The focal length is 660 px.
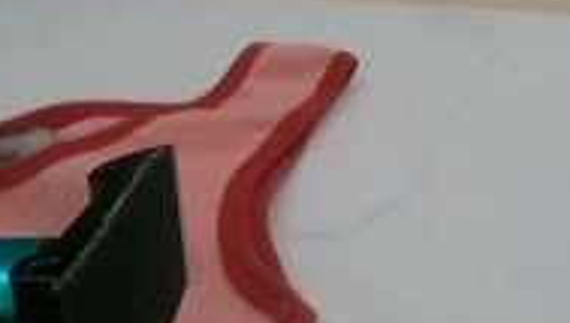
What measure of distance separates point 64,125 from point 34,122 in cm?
1.3

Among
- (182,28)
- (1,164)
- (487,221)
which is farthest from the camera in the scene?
(182,28)

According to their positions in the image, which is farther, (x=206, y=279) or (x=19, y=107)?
(x=19, y=107)

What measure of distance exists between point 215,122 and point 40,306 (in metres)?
0.190

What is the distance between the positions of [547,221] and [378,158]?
6.8cm

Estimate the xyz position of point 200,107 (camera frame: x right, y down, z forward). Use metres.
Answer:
(-0.035, -0.022, 0.280)

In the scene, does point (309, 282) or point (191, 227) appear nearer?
point (309, 282)

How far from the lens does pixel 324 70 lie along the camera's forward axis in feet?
0.928

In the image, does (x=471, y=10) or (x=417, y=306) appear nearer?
(x=417, y=306)

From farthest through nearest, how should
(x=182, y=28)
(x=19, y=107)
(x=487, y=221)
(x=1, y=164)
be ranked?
1. (x=182, y=28)
2. (x=19, y=107)
3. (x=1, y=164)
4. (x=487, y=221)

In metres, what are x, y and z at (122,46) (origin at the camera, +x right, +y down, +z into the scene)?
(-0.091, -0.065, 0.384)

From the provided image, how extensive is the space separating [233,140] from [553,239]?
0.120m

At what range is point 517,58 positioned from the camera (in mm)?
295

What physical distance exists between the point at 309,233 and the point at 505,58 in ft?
0.475

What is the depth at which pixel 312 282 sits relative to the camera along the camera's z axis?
0.633ft

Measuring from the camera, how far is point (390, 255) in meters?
0.197

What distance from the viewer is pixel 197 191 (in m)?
0.232

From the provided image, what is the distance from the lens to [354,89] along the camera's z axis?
29.4 cm

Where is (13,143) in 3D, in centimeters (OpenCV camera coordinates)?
(-11.2, -0.7, 28.2)

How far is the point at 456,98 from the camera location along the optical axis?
272mm

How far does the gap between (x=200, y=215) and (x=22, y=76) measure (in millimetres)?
197

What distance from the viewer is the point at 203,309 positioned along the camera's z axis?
0.617 ft

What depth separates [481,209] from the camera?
209mm
